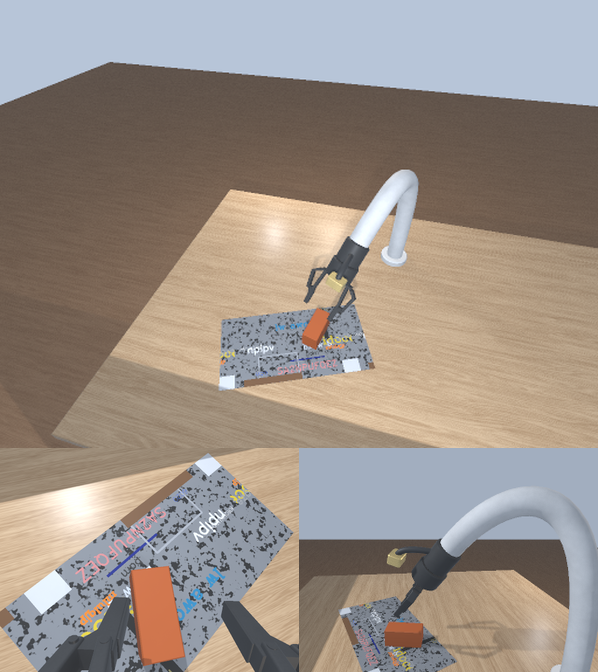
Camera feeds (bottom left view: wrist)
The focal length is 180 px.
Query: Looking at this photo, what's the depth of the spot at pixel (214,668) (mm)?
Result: Roughly 232 millimetres from the viewpoint.
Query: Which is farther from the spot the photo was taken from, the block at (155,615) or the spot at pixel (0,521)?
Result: The more distant is the spot at pixel (0,521).
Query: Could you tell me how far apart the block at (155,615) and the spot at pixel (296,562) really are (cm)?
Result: It's about 26.6 centimetres.
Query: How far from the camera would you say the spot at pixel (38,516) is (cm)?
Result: Its depth is about 24.8 centimetres.
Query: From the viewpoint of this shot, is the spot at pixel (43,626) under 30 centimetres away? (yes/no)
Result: yes
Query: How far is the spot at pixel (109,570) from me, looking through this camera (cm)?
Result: The depth is 24.4 centimetres.
